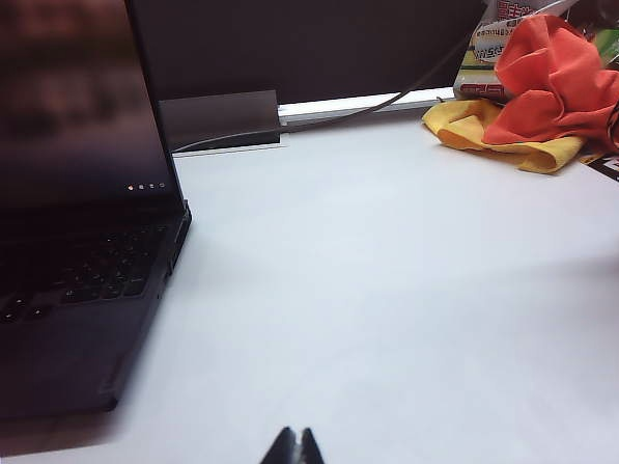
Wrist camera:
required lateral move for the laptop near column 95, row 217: left
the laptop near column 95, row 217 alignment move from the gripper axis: left: 231 mm; down: 132 mm
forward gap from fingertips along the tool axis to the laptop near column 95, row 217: 337 mm
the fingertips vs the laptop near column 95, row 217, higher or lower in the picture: lower
